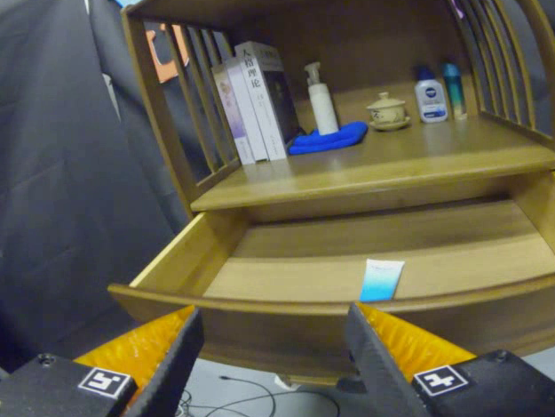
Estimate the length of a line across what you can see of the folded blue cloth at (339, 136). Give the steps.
Real span ≈ 15.2 cm
Edges: (290, 146), (366, 132)
Span in the image = √((366 - 290)² + (146 - 132)²) = 77 px
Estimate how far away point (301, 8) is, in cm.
50.7
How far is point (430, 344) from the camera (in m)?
0.09
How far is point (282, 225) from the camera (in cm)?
50.4
